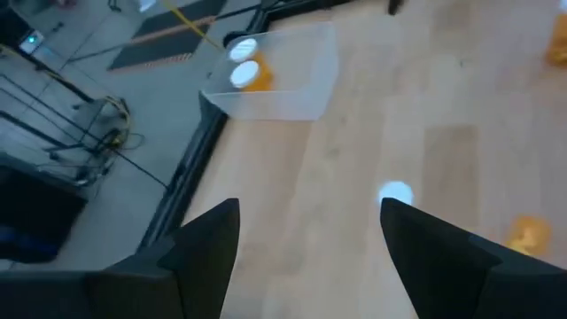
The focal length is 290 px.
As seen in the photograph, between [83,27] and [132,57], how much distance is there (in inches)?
70.78

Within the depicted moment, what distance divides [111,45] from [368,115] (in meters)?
4.383

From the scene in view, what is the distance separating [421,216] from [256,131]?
0.359 meters

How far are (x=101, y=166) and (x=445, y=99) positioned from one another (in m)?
2.460

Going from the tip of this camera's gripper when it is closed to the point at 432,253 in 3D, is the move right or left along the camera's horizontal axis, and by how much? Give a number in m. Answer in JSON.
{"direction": "right", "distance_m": 0.029}

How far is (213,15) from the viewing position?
2852 mm

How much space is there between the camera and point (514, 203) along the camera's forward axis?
0.244 metres

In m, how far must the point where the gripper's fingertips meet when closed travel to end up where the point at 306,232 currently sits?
0.210

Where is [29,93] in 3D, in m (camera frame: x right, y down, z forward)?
(-2.668, -0.716, 2.958)

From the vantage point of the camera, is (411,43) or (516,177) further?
(411,43)

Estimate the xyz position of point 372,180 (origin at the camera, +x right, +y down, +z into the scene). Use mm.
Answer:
(94, 20, 311)

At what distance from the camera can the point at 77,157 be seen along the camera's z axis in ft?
7.842

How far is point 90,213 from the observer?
194.6cm

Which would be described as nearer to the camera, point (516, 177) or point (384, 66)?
point (516, 177)

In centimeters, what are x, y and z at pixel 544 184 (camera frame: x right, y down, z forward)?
(22.0, 1.9, 24.2)

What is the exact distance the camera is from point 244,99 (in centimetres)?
39.4

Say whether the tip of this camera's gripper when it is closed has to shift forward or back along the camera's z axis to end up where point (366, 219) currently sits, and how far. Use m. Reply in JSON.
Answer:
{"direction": "forward", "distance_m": 0.182}

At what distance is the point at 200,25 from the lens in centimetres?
285.2

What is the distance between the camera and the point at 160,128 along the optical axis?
7.065 feet

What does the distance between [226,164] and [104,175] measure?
7.015ft

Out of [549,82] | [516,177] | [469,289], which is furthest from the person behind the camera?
[549,82]

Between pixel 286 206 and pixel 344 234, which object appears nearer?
pixel 344 234

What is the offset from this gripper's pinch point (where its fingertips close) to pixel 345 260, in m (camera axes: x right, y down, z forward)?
(0.048, 0.076, 0.169)

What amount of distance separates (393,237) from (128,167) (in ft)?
7.434

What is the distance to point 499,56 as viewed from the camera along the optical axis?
0.324m

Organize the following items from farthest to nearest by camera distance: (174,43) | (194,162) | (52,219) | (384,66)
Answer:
1. (174,43)
2. (52,219)
3. (194,162)
4. (384,66)

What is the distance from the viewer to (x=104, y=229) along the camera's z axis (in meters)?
1.792
